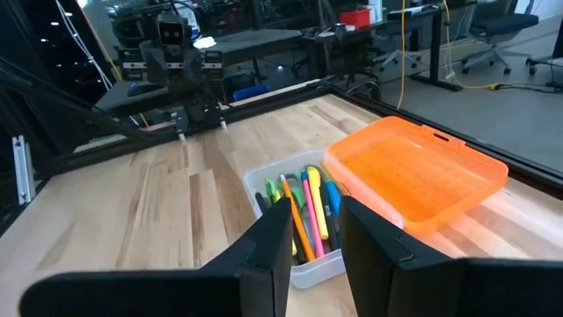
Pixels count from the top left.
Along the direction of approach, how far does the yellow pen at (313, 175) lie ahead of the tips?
280 mm.
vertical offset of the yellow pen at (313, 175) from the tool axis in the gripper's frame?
Down by 110 mm.
